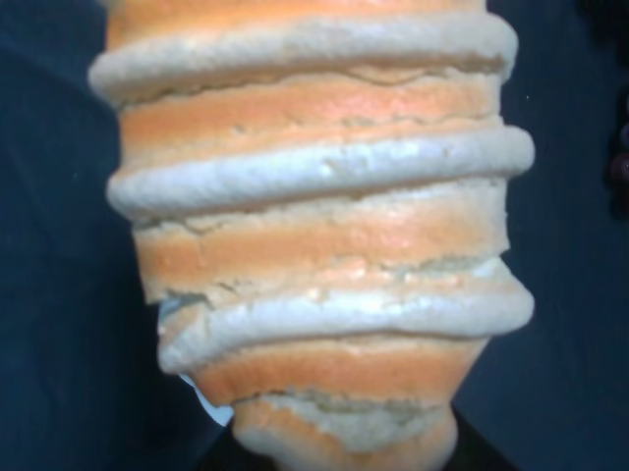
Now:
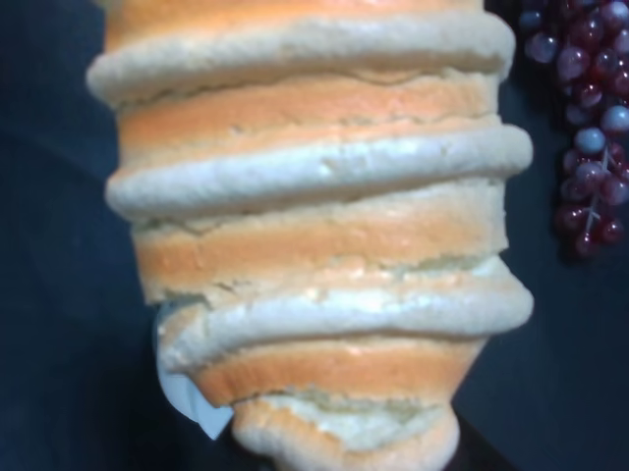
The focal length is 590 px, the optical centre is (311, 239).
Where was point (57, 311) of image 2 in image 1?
[52, 254]
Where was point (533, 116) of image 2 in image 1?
[596, 52]
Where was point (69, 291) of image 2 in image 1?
[65, 233]
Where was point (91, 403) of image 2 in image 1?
[91, 354]
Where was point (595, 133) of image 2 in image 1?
out of view
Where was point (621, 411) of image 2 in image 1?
out of view
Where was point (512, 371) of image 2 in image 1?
[545, 336]
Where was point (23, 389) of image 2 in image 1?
[16, 336]
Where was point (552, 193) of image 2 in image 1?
[609, 143]
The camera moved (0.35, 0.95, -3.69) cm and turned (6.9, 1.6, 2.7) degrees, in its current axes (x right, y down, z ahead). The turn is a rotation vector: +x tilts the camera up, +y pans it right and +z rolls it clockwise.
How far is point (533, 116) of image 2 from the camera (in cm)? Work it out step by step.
Match in image 1: (596, 52)
Lens distortion: small
Corrected for the turn = (596, 52) rotated by (-6.9, -1.6, -2.7) degrees = (560, 117)
Parallax in x = 560 − 533 = 27 px
Pixels from centre = 560 − 311 = 249 px
Depth = (focal length × move right − pixels from centre × move ahead) / parallax = (590 × 0.35 − 249 × (-3.69)) / 27 = (206.5 − (-918.81)) / 27 = 1125.31 / 27 = 41.7 cm
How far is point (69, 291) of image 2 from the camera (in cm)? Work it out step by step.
Match in image 1: (65, 233)
Lens distortion: small
Corrected for the turn = (65, 233) rotated by (-6.9, -1.6, -2.7) degrees = (45, 317)
Parallax in y = 317 − 291 = 26 px
Pixels from centre = 317 − 239 = 78 px
Depth = (focal length × move down − pixels from centre × move ahead) / parallax = (590 × 0.95 − 78 × (-3.69)) / 26 = (560.5 − (-287.82)) / 26 = 848.32 / 26 = 32.6 cm
